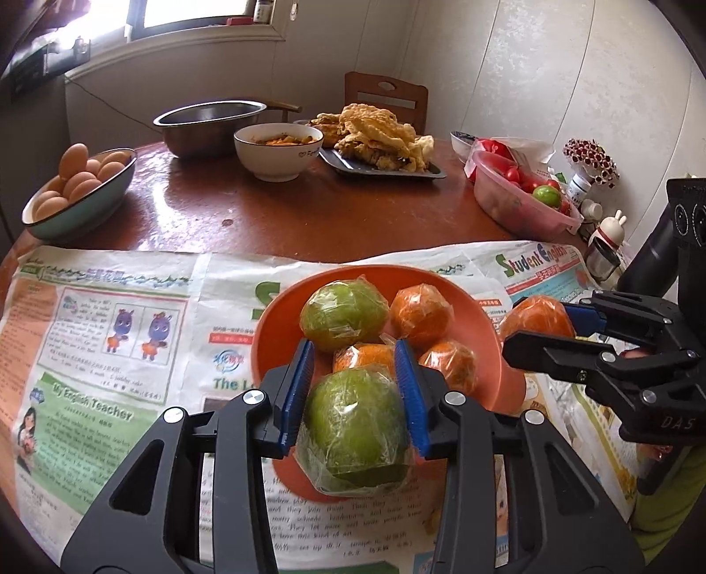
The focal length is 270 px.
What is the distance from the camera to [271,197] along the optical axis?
0.957 ft

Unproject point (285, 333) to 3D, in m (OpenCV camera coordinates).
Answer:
(-0.039, 0.029, 0.153)

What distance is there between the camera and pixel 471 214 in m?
0.361

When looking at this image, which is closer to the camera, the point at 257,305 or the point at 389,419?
the point at 389,419

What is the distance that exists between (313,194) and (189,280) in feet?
0.607

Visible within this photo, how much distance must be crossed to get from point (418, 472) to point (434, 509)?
26 millimetres

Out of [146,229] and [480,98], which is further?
[480,98]

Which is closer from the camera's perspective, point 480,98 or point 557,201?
point 557,201

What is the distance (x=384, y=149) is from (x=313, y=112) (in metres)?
0.905

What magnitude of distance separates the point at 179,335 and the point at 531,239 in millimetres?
434

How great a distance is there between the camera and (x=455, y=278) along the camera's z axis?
244 mm

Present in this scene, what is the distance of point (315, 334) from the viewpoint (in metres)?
0.146

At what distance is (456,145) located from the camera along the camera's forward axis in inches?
20.99

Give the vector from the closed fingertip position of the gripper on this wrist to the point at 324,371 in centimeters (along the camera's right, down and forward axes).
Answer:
(-1.7, 1.7, 2.3)

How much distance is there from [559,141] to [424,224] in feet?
2.601

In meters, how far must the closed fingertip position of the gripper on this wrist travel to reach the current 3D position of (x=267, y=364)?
0.045

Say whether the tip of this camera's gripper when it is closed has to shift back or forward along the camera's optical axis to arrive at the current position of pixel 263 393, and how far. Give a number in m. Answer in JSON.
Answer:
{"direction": "back", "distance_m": 0.052}

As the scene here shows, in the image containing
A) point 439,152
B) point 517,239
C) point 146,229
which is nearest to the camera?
point 146,229

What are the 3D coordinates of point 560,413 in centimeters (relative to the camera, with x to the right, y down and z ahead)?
(17.3, 10.9, 15.8)

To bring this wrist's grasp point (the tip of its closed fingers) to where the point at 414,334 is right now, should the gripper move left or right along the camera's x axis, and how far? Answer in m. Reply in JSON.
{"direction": "right", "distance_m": 0.037}

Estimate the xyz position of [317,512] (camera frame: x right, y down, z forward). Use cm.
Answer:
(-1.8, 11.5, 10.0)

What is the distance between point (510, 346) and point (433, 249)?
7.13 inches

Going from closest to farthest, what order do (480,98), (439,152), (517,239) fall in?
(517,239)
(439,152)
(480,98)

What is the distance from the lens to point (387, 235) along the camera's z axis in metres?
0.278

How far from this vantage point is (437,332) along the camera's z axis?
0.157m

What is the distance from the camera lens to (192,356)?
146 mm

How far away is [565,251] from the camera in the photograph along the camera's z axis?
1.088ft
